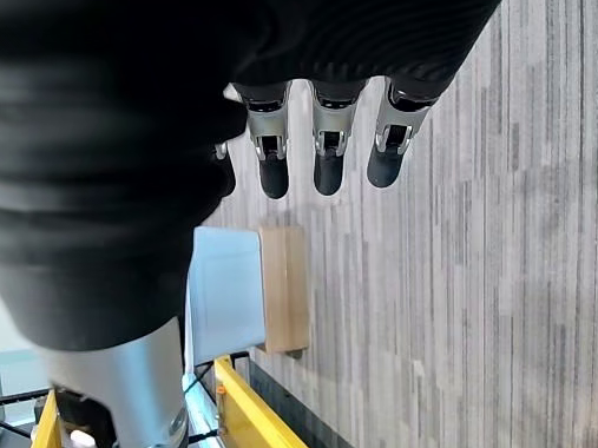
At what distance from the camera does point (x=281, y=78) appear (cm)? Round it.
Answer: 9 centimeters, roughly.
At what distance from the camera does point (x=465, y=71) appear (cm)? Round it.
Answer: 64 centimeters, roughly.
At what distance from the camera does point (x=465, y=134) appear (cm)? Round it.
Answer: 65 centimeters, roughly.
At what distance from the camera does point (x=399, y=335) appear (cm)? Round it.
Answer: 82 centimeters, roughly.
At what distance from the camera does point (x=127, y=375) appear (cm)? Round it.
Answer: 7 centimeters, roughly.
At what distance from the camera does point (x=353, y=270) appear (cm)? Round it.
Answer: 95 centimeters, roughly.
